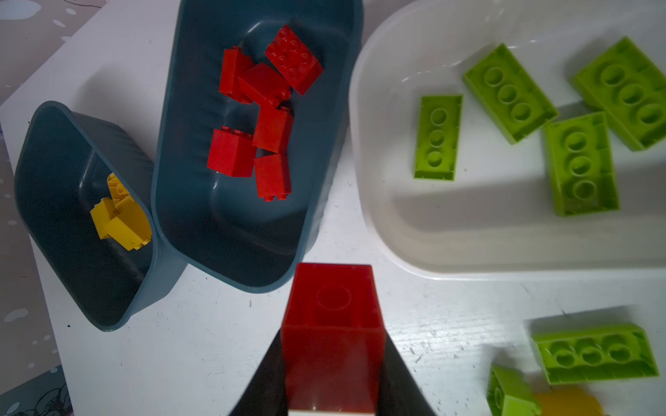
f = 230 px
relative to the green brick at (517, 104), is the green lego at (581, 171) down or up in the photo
Down
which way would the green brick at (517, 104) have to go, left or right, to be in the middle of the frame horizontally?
Left
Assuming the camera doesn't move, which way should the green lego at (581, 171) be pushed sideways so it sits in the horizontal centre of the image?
Left
